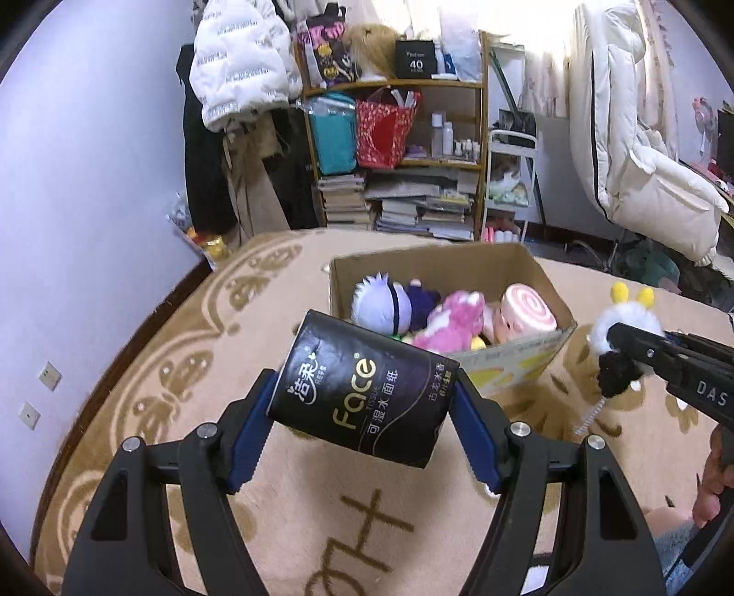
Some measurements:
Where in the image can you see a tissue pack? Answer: (363,390)
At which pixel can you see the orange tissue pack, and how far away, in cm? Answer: Can't see any orange tissue pack.
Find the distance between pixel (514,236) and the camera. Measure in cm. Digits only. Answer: 109.4
